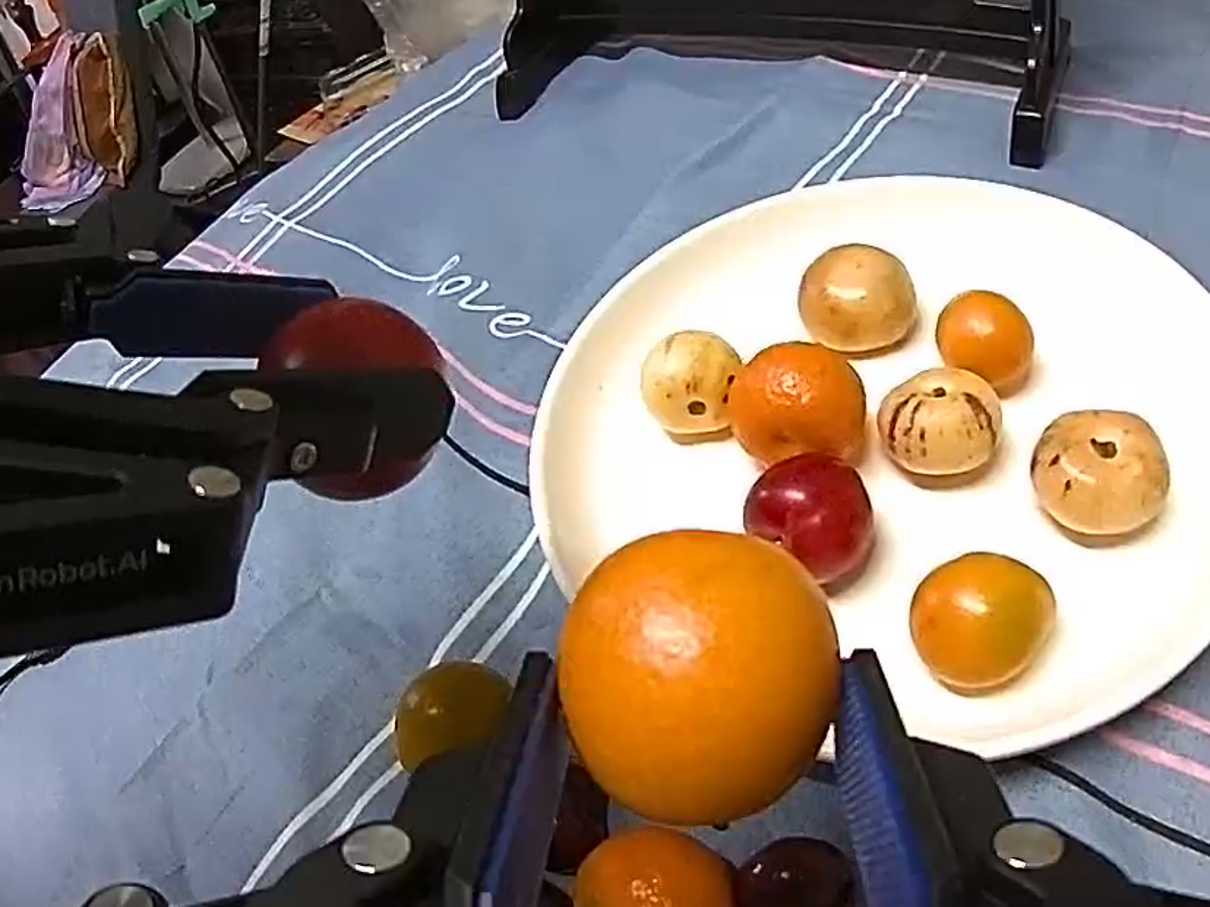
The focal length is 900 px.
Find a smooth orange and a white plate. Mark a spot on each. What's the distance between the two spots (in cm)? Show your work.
Smooth orange: pixel (698, 653), depth ≈ 10.1 cm
White plate: pixel (1128, 335), depth ≈ 31.4 cm
Gap in the image plane ≈ 17.4 cm
Depth gap = 31.4 - 10.1 = 21.3 cm
Distance = √(gap in the image plane² + depth gap²) = √(17.4² + 21.3²) = 27.5 cm
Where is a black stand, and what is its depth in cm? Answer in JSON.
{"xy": [568, 12], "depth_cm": 57.5}
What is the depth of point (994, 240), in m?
0.355
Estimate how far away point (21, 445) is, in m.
0.085
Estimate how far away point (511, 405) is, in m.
0.370
